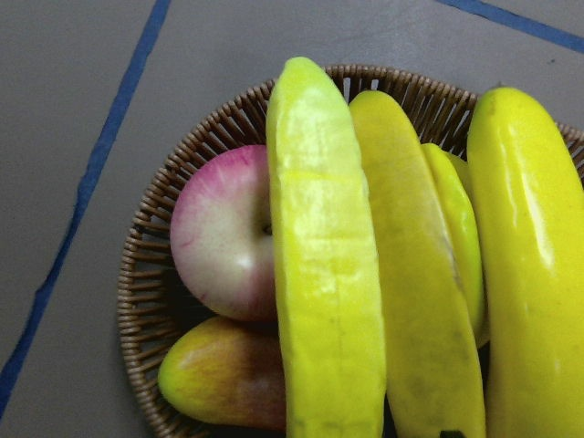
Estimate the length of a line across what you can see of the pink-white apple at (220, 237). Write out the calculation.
True size ≈ 6.8 cm
Opposite edges: (216, 156), (225, 315)
Apparent size = sqrt((225 - 216)^2 + (315 - 156)^2) = 159 px
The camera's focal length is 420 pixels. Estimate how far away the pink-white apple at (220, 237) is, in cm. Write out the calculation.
Depth = focal length * true size / apparent size = 420 * 6.8 / 159 = 18.0 cm
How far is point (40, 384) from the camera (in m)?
0.238
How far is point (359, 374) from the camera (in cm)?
13.0
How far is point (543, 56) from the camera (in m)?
0.264
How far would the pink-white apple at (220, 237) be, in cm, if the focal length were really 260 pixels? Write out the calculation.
Depth = focal length * true size / apparent size = 260 * 6.8 / 159 = 11.1 cm
